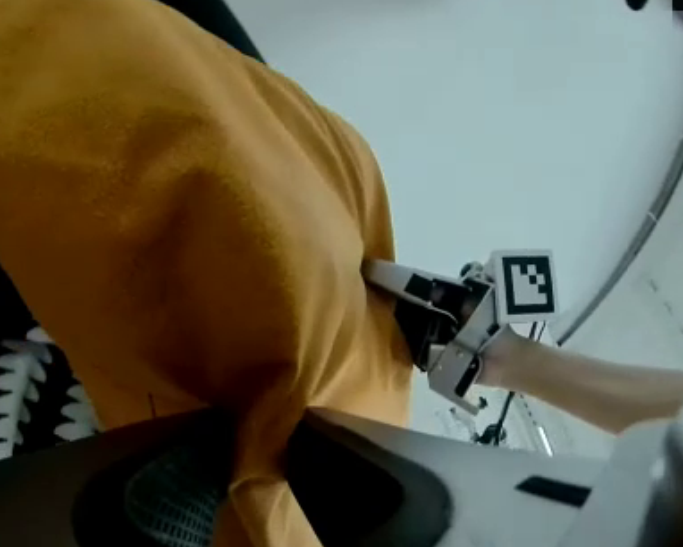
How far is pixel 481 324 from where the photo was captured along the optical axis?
0.25 metres

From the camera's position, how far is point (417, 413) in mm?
1165

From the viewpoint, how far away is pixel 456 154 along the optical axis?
4.181ft

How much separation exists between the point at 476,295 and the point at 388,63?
4.198 feet

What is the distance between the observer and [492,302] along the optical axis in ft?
0.81

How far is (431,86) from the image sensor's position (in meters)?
1.17

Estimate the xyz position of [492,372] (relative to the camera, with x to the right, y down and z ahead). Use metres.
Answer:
(0.156, 0.097, 0.265)

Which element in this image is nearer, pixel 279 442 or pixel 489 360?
pixel 279 442

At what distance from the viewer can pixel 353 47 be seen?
103.6 centimetres

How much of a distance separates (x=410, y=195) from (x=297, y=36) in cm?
87.5

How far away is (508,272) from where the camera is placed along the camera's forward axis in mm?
248

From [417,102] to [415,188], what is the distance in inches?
15.84

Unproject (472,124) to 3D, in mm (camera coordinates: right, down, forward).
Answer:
(686, -721, 1262)

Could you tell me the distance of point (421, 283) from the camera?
27.5cm

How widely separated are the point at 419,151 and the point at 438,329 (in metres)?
1.15

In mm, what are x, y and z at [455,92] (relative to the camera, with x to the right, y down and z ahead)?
(601, -868, 1208)

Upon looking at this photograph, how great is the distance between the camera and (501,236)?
1.32 meters

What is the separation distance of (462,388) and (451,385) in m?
0.01

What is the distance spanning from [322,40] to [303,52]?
0.11 meters
